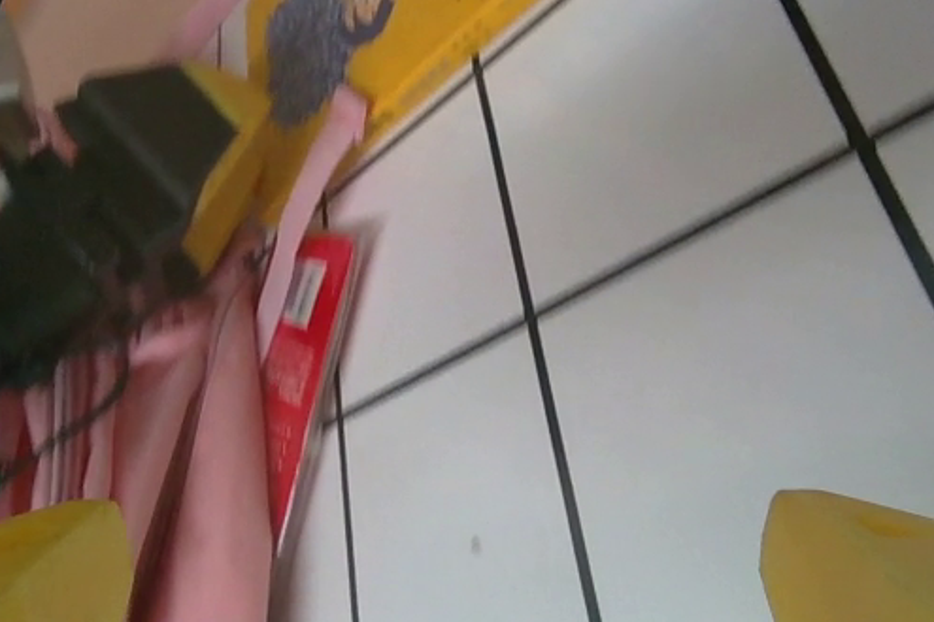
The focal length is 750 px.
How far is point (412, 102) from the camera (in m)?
0.29
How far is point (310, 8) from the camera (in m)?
0.36
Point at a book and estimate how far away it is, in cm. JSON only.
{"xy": [300, 364], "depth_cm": 29.9}
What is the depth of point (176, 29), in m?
0.52
